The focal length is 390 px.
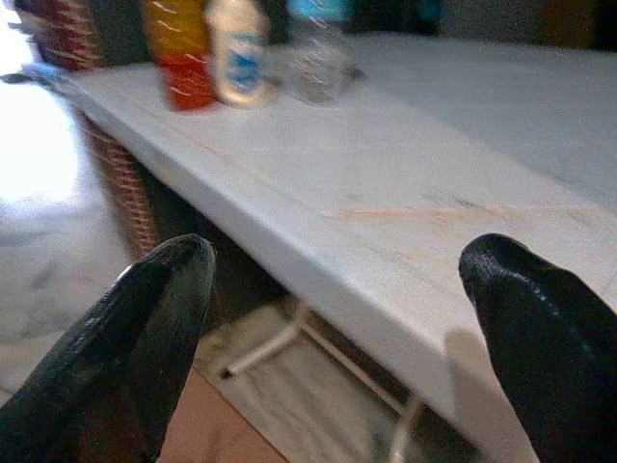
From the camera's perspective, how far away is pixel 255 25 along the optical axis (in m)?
0.424

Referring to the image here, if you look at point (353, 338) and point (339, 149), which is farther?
point (339, 149)

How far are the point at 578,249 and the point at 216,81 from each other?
39.0 centimetres

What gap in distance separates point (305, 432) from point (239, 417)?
15.6 centimetres

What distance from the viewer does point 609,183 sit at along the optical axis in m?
0.278

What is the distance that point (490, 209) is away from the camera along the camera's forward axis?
25.2 cm

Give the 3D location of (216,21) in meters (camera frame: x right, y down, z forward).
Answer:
(-0.095, -0.217, 0.410)

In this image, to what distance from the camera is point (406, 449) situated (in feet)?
2.536

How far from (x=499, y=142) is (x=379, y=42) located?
1.886ft

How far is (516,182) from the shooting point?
0.282m

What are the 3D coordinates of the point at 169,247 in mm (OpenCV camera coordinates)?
(-30, 4, 86)

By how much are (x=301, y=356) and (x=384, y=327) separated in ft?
2.848

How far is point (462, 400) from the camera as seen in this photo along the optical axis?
0.536 ft

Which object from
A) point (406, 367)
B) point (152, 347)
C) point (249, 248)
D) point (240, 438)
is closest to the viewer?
point (152, 347)

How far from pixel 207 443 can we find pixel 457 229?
837 mm

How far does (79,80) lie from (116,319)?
2.291 ft

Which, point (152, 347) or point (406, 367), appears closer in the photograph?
point (152, 347)

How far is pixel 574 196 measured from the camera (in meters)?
0.263

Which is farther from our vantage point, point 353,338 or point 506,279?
point 353,338

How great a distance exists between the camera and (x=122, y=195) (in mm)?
796

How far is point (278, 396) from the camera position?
3.031ft

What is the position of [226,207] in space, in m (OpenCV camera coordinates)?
(-0.061, -0.015, 0.297)

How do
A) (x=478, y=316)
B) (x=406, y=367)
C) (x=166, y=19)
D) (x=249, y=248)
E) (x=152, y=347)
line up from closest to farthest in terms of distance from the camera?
(x=152, y=347) → (x=478, y=316) → (x=406, y=367) → (x=249, y=248) → (x=166, y=19)
